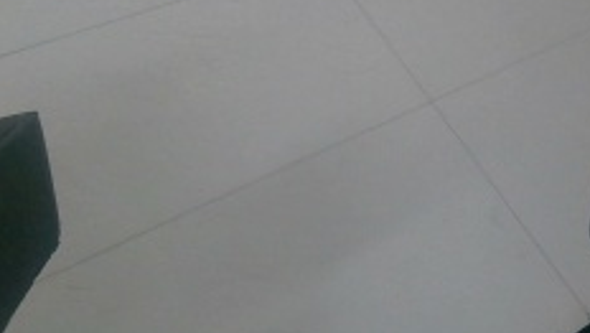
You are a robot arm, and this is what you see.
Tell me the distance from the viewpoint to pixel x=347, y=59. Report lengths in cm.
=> 24.6 cm
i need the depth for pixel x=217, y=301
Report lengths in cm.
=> 18.8 cm
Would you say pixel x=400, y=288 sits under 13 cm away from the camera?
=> Nope
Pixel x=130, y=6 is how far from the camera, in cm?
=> 24.0 cm
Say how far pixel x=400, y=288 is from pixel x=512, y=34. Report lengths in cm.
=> 14.5 cm
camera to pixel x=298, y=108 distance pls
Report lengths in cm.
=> 23.0 cm
